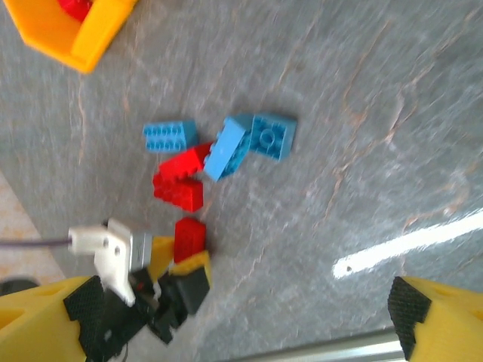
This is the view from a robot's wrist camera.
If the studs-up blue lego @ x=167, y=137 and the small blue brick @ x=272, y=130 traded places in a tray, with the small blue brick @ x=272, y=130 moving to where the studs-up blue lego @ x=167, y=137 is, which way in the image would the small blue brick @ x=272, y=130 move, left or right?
Left.
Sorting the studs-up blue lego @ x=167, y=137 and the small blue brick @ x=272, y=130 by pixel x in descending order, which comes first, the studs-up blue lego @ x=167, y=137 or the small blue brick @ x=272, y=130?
The small blue brick.
